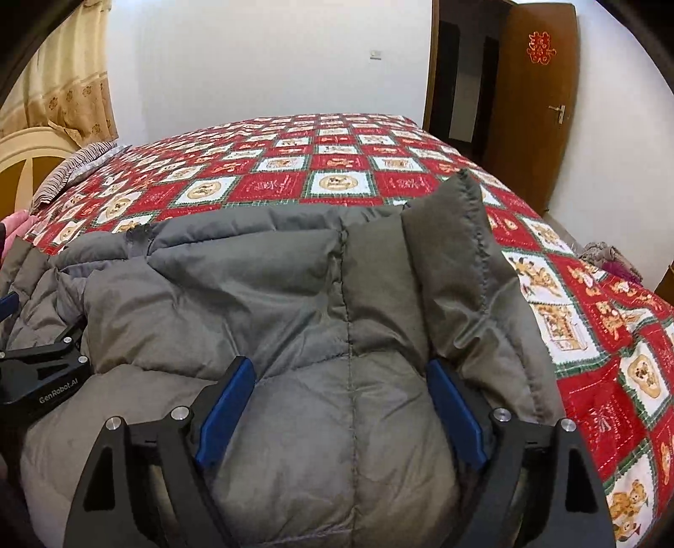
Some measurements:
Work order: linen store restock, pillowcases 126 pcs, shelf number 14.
If I drew a straight line from the jacket at (447,228) to point (140,233), how long would it be?
Answer:
0.202 m.
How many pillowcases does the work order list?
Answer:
The work order lists 126 pillowcases.
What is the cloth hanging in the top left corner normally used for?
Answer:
Covering a window
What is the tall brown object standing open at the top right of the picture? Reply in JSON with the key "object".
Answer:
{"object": "door"}
depth from camera for point (319,404)
Answer:
0.100 m.
Estimate depth: point (159,311).
Answer:
0.116 m.
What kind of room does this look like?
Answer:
A bedroom
